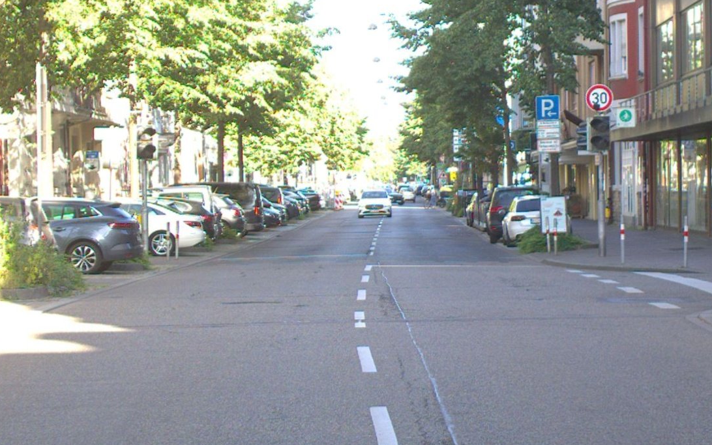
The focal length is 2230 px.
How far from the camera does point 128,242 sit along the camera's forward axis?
42370 mm

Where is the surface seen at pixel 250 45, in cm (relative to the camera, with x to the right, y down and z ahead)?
(-286, -478, 6077)

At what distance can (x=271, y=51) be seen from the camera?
72.3 metres

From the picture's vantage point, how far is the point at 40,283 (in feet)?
106

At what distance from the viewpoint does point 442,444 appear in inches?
514

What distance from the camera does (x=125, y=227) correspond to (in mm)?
42445

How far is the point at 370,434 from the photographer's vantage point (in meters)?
13.7

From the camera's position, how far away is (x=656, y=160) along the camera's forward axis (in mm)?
75507

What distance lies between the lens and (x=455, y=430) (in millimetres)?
13863

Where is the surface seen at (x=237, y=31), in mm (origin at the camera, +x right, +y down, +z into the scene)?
(-3242, -5169, 60915)

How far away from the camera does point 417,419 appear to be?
47.1ft

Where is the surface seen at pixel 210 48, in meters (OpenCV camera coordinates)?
(-3.76, -4.46, 57.70)
